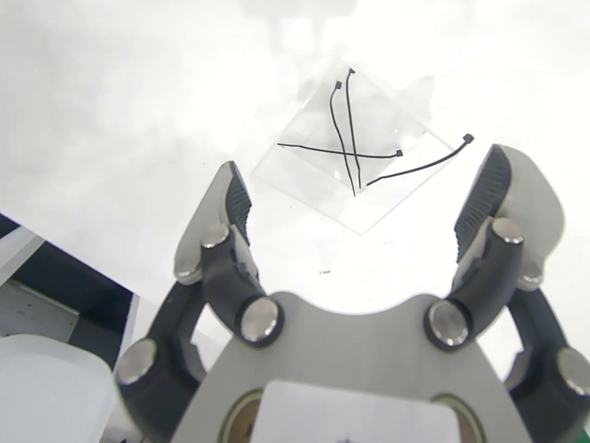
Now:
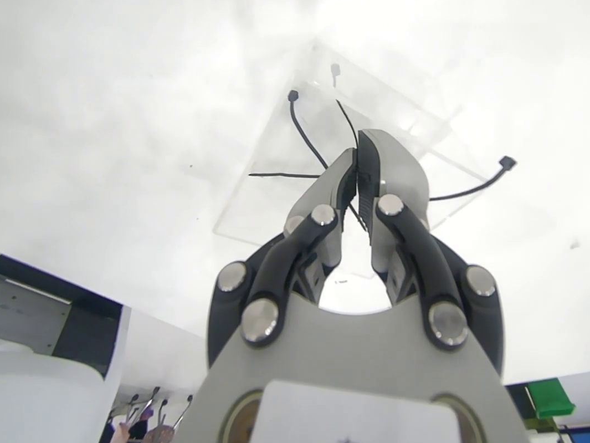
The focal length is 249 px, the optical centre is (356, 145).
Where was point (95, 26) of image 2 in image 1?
[152, 64]
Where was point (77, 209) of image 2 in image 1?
[115, 198]
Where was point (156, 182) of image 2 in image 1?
[178, 176]
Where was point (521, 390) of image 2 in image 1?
hidden
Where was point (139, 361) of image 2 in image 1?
hidden
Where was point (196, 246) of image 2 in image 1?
hidden
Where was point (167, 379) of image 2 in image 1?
hidden
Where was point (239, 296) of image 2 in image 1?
on the gripper
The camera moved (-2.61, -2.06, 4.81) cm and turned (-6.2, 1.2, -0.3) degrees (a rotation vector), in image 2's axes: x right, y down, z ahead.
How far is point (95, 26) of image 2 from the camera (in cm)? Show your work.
Match in image 1: (152, 64)
Lens distortion: small
Corrected for the turn = (152, 64) rotated by (6.2, -1.2, 0.3) degrees = (134, 30)
Disparity in x = 134 - 95 = 39 px
Pixels from centre = 134 - 356 = -222 px
Depth = (focal length * move right - pixels from centre * move ahead) / disparity = (249 * (-2.61) - (-222) * 4.81) / 39 = (-649.89 - (-1067.82)) / 39 = 417.93 / 39 = 10.7 cm
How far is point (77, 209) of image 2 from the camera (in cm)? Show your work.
Match in image 1: (115, 198)
Lens distortion: small
Corrected for the turn = (115, 198) rotated by (6.2, -1.2, 0.3) degrees = (109, 170)
Disparity in y = 170 - 209 = -39 px
Pixels from centre = 170 - 145 = 25 px
Depth = (focal length * move down - pixels from centre * move ahead) / disparity = (249 * (-2.06) - 25 * 4.81) / (-39) = (-512.94 - 120.25) / (-39) = -633.19 / (-39) = 16.2 cm
